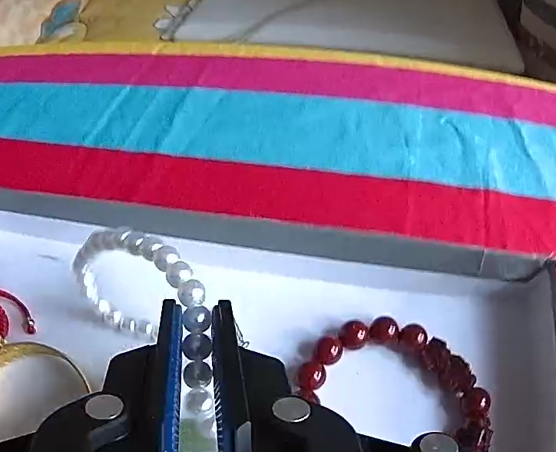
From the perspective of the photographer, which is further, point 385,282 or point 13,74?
point 13,74

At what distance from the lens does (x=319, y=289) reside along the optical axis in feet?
0.637

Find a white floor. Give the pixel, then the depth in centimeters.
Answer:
(293, 301), 19.2 centimeters

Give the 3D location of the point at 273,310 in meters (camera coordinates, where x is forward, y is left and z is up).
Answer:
(0.190, 0.001, -0.034)

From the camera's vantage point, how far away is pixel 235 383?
0.089m

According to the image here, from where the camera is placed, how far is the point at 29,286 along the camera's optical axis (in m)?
0.197

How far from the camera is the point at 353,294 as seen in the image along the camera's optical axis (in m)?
0.192

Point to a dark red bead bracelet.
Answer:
(412, 370)

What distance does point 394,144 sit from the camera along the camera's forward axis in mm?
255

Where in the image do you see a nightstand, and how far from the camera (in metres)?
(359,8), 0.681 metres

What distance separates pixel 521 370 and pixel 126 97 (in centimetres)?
27.9

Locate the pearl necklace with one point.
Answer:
(130, 276)

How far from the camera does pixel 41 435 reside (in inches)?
2.63

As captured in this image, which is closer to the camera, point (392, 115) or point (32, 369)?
point (32, 369)

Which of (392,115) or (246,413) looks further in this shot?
(392,115)

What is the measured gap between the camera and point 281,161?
0.250 metres

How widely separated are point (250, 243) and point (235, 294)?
0.074 feet

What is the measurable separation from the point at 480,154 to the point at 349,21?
0.480 metres

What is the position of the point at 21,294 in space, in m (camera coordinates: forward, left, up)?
(0.194, 0.117, -0.033)

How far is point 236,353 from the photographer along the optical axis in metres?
0.098

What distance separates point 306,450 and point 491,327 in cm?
13.3
